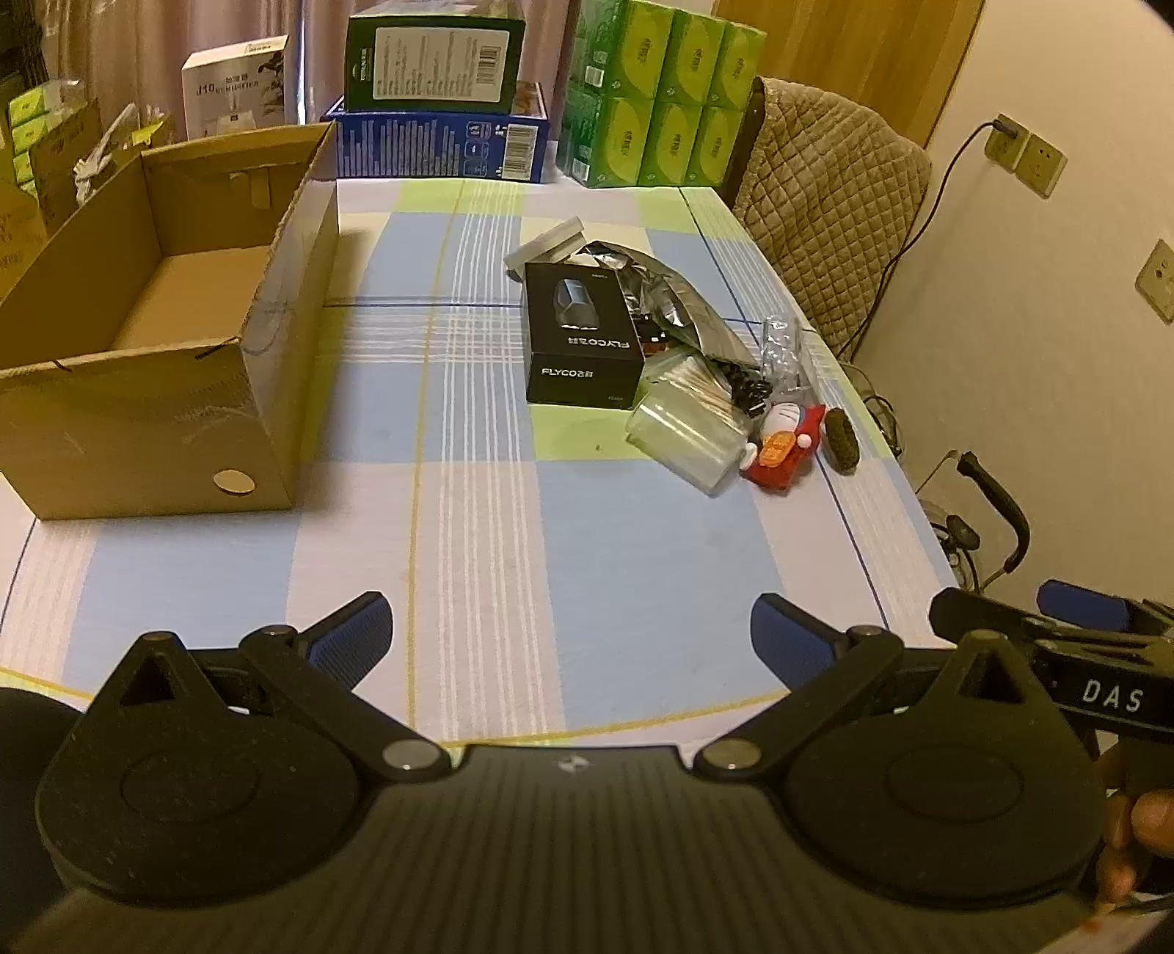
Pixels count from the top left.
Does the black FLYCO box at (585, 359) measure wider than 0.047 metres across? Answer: yes
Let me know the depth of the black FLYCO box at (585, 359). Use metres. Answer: 0.365
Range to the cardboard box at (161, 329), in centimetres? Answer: 36.9
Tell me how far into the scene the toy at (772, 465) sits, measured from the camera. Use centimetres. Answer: 35.0
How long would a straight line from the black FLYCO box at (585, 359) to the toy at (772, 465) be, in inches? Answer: 5.7
